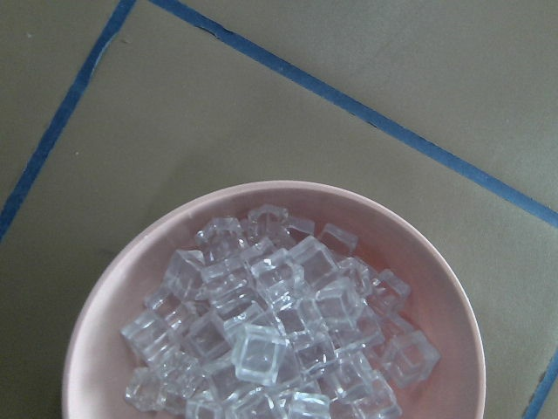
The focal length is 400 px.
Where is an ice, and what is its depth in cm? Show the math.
Location: (410, 358)
Edges: (384, 368), (434, 348)
Apparent size = √((434 - 384)² + (368 - 348)²) = 54 px
Actual size ≈ 3.1 cm
Depth = focal length × actual size / apparent size = 400 × 3.1 / 54 = 23.0 cm
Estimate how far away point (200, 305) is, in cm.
23.4
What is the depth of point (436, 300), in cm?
22.2
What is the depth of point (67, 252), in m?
0.279
